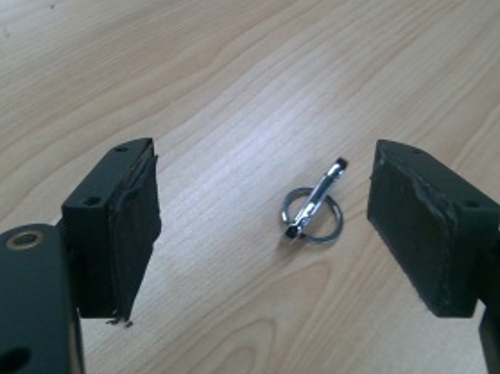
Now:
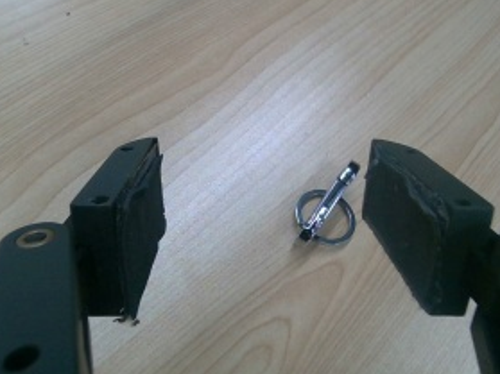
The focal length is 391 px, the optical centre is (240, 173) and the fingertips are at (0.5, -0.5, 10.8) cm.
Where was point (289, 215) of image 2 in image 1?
[275, 213]
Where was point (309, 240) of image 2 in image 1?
[294, 238]
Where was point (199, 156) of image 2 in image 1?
[184, 152]
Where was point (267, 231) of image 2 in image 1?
[253, 229]
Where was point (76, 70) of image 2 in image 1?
[58, 63]
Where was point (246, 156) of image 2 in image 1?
[232, 153]
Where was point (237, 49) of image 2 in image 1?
[225, 46]
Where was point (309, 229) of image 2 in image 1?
[295, 227]
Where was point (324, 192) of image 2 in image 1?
[312, 189]
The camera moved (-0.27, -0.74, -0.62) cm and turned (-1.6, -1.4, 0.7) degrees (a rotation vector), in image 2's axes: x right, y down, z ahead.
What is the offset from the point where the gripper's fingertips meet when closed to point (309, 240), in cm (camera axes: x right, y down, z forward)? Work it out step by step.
Match in image 1: (294, 238)
Lens distortion: small
Corrected for the turn = (294, 238) rotated by (1.6, 1.4, -0.7) degrees = (304, 226)
Disparity in y = 226 - 240 = -14 px
Pixels from centre = 226 - 173 = 53 px
Depth = (focal length * move down - pixels from centre * move ahead) / disparity = (391 * (-0.74) - 53 * (-0.62)) / (-14) = (-289.34 - (-32.86)) / (-14) = -256.48 / (-14) = 18.3 cm
Right of the camera = (x - centre x) * depth / focal length = (309 - 240) * 18.3 / 391 = 3.2 cm
Down from the camera = (y - centre y) * depth / focal length = (240 - 173) * 18.3 / 391 = 3.1 cm
From the fingertips = (right, down, depth) - fingertips = (3.2, 3.1, 18.3) - (0.5, -0.5, 10.8) = (2.7, 3.6, 7.5) cm
If I closed now, would that point be between the fingertips? no
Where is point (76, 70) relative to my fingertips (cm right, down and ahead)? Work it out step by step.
Match in image 1: (58, 63)
Lens distortion: small, but the shift is too small to rely on once the turn is undone
Estimated depth: about 22.3 cm
Right of the camera = (x - centre x) * depth / focal length = (76 - 240) * 22.3 / 391 = -9.4 cm
Down from the camera = (y - centre y) * depth / focal length = (70 - 173) * 22.3 / 391 = -5.9 cm
From the fingertips = (right, down, depth) - fingertips = (-9.4, -5.9, 22.3) - (0.5, -0.5, 10.8) = (-9.9, -5.4, 11.5) cm
If I closed now, would that point be between the fingertips? no
